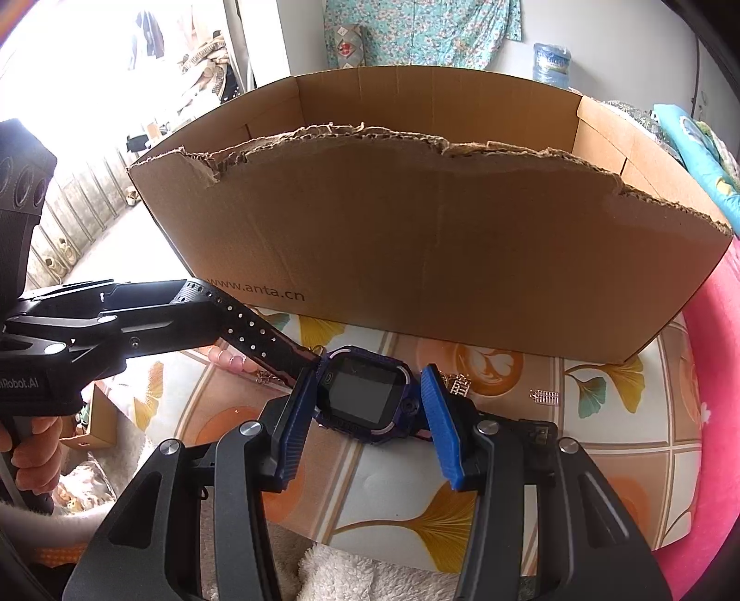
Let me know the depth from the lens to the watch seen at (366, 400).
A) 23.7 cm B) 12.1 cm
B) 12.1 cm

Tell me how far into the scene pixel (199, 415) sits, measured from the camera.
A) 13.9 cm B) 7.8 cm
A) 13.9 cm

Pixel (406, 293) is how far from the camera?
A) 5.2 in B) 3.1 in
A) 5.2 in

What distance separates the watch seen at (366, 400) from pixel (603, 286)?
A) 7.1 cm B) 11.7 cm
B) 11.7 cm

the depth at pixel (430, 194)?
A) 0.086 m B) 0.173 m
A) 0.086 m

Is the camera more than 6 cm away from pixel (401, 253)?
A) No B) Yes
B) Yes

